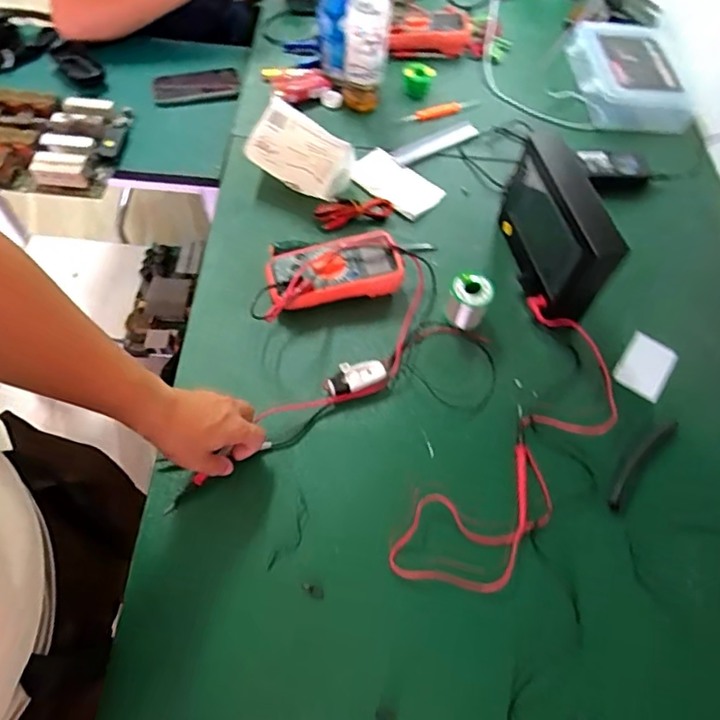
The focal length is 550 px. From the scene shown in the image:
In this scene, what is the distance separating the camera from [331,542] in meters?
0.587

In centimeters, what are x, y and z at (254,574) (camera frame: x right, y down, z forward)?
(-10.7, 21.8, 56.3)

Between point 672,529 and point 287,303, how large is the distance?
519 millimetres

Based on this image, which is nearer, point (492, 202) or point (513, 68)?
point (492, 202)

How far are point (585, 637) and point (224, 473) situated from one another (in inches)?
15.85

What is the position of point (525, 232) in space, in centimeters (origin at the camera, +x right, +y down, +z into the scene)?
(23.7, -18.3, 79.3)

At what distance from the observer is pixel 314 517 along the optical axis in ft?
1.967

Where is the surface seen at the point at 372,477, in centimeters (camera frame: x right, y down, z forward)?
(1.4, 13.4, 62.7)

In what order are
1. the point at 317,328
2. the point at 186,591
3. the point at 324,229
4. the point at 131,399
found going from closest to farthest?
the point at 131,399
the point at 186,591
the point at 317,328
the point at 324,229

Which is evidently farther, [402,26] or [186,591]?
[402,26]

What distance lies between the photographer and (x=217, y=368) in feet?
2.182

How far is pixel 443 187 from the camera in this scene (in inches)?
33.87

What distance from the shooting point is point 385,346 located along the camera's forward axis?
711mm

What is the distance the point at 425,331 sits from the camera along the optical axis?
2.391 feet

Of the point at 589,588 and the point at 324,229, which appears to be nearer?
the point at 589,588

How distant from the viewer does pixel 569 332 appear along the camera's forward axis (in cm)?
71.3

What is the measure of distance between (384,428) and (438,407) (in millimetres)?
71

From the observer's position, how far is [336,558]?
22.78 inches

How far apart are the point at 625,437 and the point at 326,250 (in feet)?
1.433

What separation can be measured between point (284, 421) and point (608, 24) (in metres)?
0.966

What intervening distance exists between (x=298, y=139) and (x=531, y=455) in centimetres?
51.7

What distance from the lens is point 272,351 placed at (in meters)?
0.688

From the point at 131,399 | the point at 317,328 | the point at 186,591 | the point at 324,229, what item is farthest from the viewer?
the point at 324,229
